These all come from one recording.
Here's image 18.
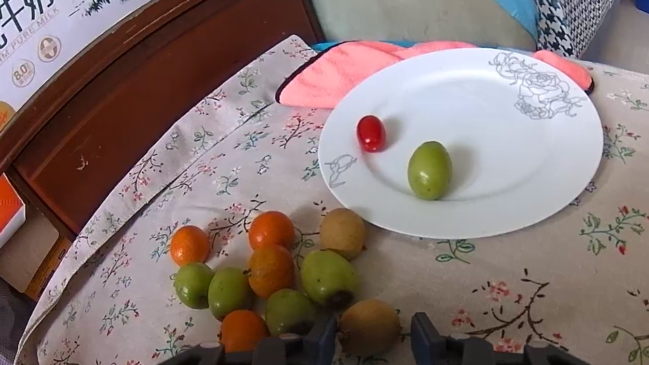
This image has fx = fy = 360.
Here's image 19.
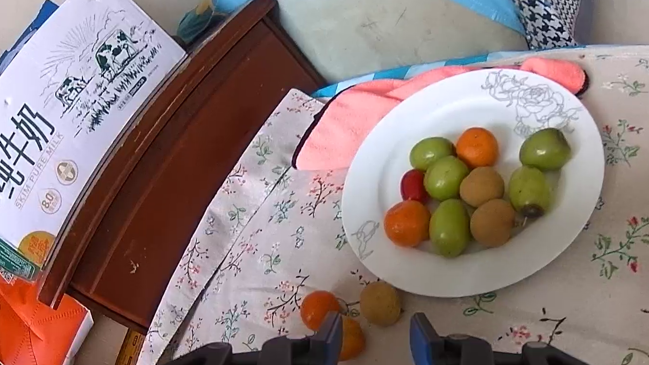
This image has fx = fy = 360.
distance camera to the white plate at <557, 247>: 18.5 cm.
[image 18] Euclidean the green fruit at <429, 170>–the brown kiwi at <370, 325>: 9.4 cm.
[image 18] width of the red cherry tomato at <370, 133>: 2.1 cm.
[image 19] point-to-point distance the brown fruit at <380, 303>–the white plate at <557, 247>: 11.2 cm.
